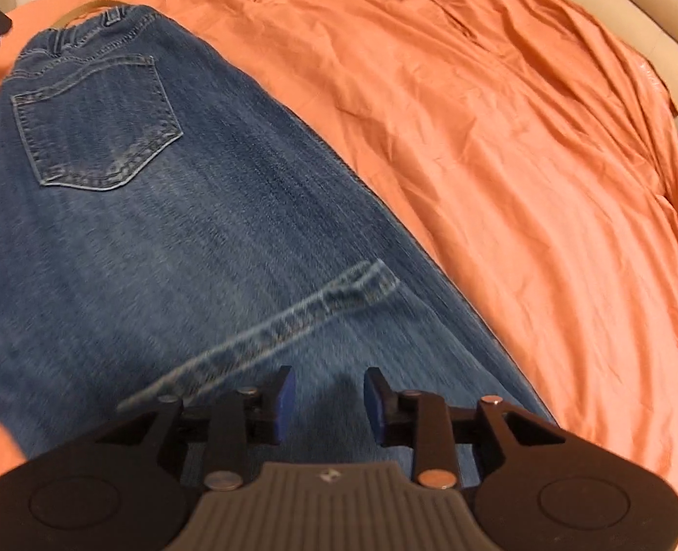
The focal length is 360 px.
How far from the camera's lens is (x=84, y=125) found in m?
0.19

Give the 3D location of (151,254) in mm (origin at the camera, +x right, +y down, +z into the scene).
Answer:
(-94, -11, 163)

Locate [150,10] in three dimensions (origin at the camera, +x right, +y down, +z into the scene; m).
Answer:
(-0.208, -0.300, 0.279)

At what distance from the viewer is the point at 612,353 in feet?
0.73

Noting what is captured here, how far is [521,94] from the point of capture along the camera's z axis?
1.361ft

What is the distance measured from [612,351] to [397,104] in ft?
0.91

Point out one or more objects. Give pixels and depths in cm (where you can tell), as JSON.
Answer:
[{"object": "blue denim pants", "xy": [180, 232], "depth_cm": 17.4}, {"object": "back pocket", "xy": [97, 121], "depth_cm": 19.5}, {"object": "beige headboard", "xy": [677, 19]}, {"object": "rumpled orange sheet", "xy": [505, 155], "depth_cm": 30.6}]

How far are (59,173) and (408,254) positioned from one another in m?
0.23

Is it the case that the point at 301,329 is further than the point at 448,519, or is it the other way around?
the point at 301,329

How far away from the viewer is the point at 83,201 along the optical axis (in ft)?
0.55

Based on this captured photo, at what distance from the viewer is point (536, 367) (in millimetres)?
197

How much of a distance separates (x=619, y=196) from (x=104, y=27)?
66.1cm

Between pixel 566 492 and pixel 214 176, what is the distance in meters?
0.21

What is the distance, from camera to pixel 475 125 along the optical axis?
0.32 metres

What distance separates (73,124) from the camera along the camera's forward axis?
18.8cm

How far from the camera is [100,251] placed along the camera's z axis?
15.5cm

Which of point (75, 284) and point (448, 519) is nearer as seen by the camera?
point (448, 519)

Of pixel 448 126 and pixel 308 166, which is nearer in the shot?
pixel 308 166
